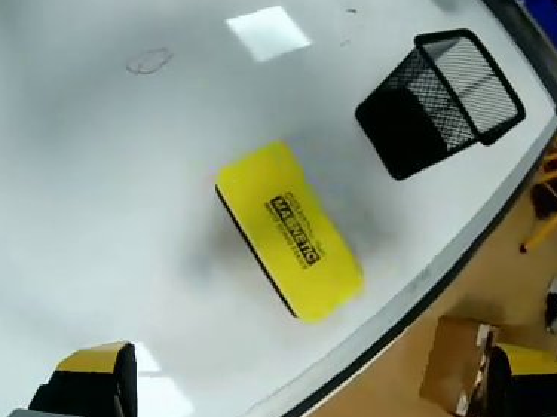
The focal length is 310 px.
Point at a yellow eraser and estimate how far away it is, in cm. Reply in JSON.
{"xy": [302, 253], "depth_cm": 18.6}
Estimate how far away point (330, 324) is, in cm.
21.0
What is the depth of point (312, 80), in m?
0.245
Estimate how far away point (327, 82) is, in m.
0.249
